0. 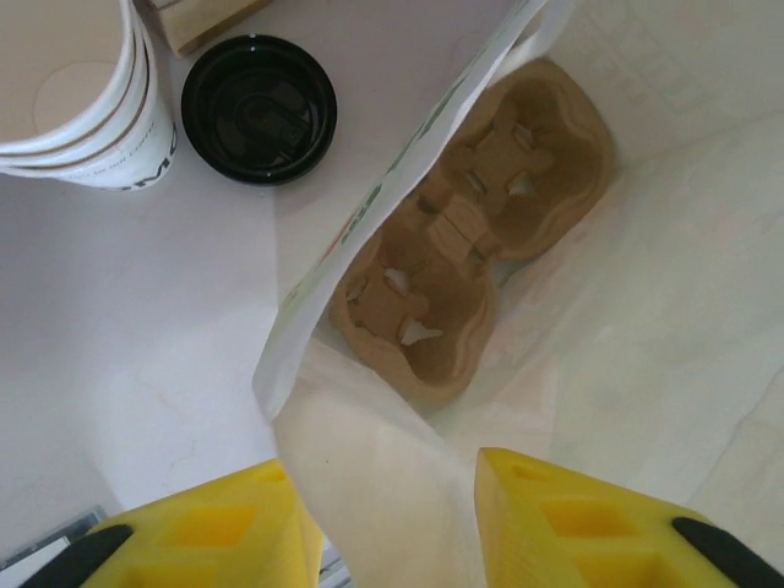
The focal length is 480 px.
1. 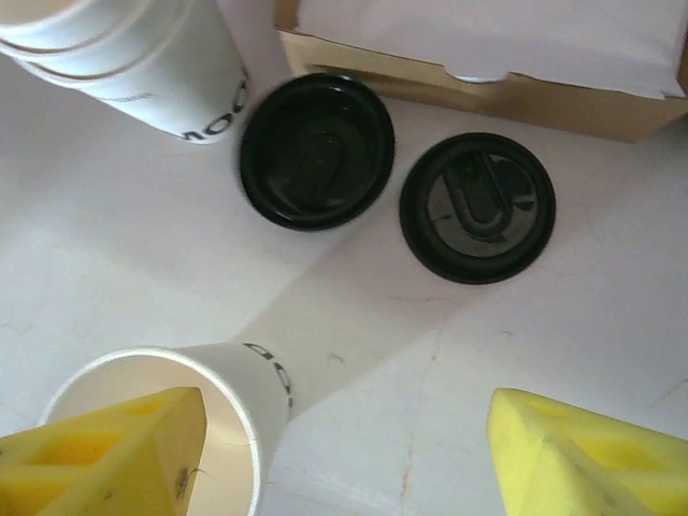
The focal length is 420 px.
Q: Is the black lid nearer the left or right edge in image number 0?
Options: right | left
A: left
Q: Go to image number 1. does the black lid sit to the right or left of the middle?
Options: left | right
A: right
